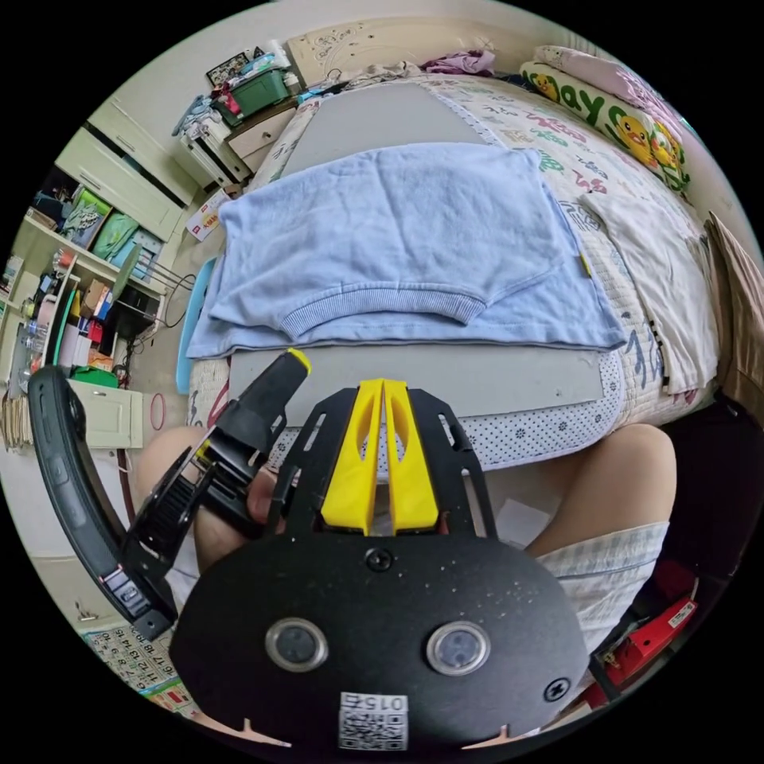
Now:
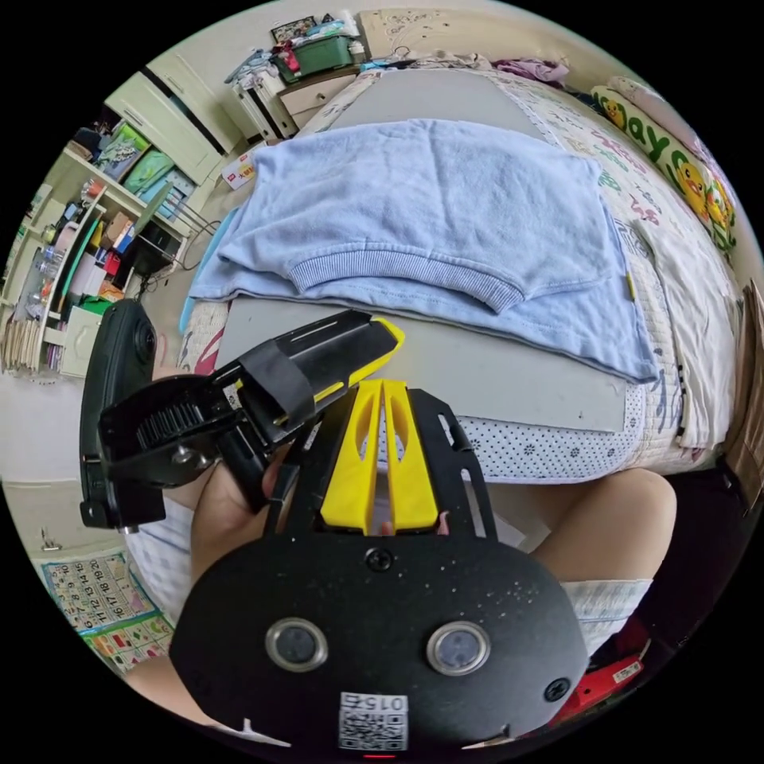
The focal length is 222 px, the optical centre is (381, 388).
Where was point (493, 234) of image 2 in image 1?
[450, 253]
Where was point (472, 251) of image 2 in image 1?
[433, 273]
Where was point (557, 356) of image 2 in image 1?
[526, 348]
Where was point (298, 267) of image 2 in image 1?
[287, 319]
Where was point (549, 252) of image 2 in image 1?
[502, 256]
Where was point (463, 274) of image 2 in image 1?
[430, 296]
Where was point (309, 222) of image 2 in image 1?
[288, 275]
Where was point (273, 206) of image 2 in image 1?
[249, 262]
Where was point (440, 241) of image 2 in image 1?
[405, 271]
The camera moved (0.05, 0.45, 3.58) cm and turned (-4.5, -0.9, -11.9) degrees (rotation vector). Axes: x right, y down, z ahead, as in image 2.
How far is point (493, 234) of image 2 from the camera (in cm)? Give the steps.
Same point in image 1: (450, 253)
Lens distortion: too large to triangulate
Estimated depth ≈ 19.5 cm
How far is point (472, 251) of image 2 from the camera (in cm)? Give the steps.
Same point in image 1: (433, 273)
Lens distortion: too large to triangulate
Estimated depth ≈ 19.9 cm
